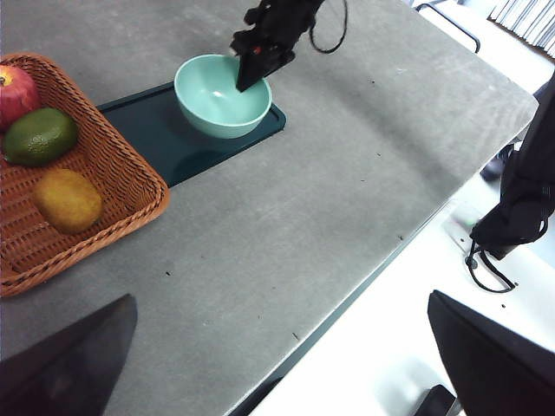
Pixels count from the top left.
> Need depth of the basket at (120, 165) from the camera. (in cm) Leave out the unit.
45
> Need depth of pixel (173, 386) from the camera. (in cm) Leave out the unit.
38
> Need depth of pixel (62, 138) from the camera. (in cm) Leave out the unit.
45
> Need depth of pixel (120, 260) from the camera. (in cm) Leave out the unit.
44
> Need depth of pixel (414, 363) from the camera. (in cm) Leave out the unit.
45
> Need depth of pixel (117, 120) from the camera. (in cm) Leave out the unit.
55
